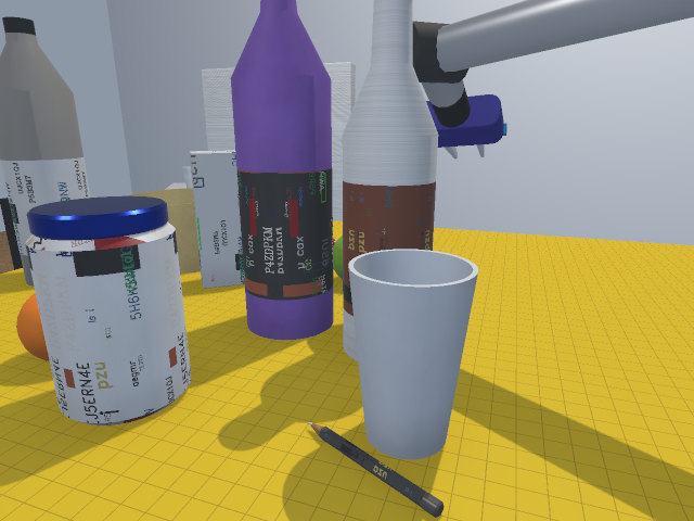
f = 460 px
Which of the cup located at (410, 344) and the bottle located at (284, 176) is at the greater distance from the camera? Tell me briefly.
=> The bottle, by depth.
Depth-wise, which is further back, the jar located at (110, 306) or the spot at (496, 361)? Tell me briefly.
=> The farther one is the spot at (496, 361).
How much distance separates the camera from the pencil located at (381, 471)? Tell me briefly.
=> 25.6 cm from the camera.
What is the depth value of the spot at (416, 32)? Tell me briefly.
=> 41.5 cm.
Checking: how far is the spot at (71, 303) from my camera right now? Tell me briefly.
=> It's 27.6 cm away.
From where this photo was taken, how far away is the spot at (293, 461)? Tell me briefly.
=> Roughly 27.4 cm.
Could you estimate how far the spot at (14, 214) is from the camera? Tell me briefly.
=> Roughly 55.4 cm from the viewpoint.
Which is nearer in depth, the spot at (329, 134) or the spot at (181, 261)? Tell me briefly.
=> The spot at (329, 134) sits closer.
